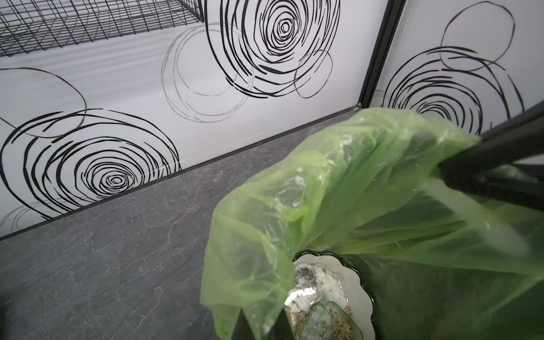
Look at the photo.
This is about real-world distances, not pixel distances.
The spot at pixel (16, 81) and the spot at pixel (249, 304) sit about 485 millimetres from each other.
The spot at pixel (234, 183) and the spot at pixel (166, 255) sit about 194 millimetres from each other.
The spot at pixel (59, 193) and the spot at pixel (503, 60) sit about 939 millimetres from each other.
